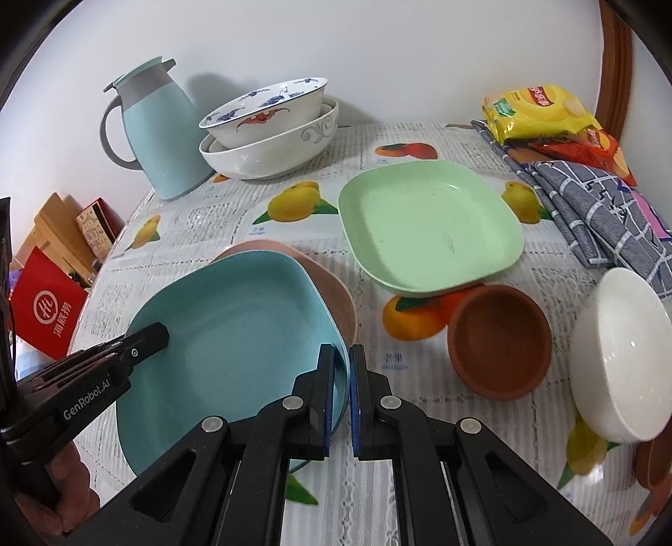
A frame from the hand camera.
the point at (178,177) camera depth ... 31.8 cm
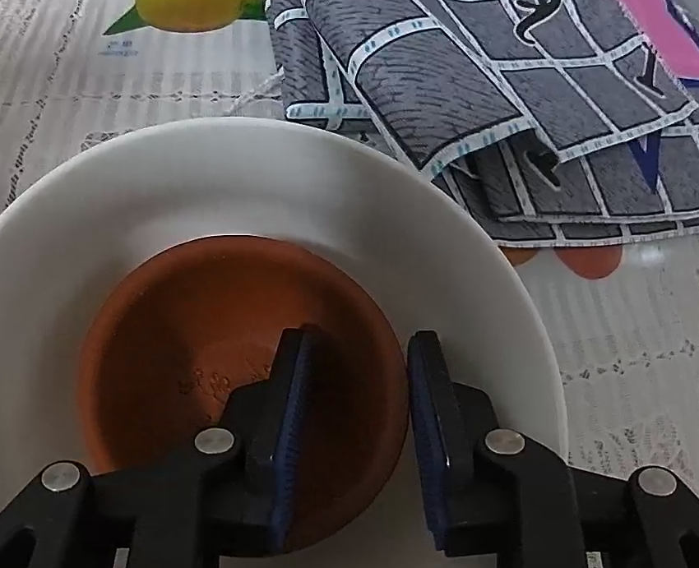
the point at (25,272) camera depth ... 8.7 cm
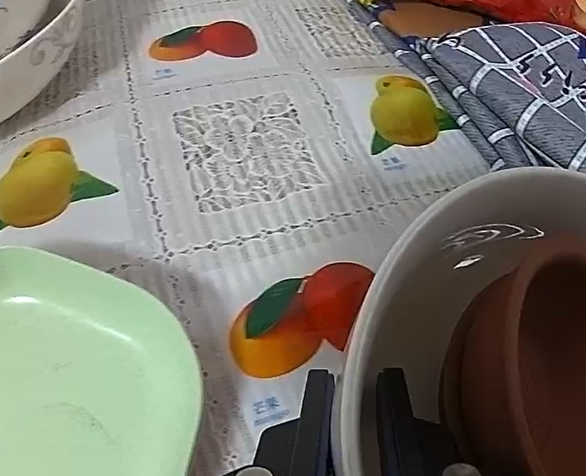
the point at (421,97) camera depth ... 33.1 cm
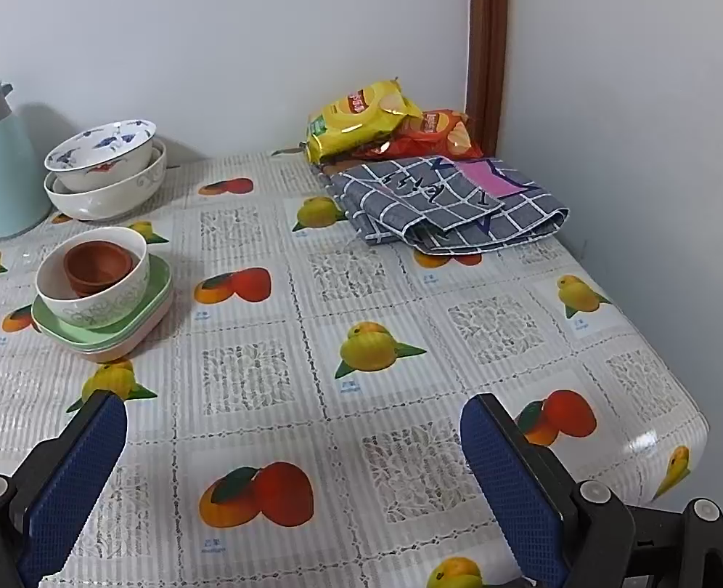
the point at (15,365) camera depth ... 35.6 cm
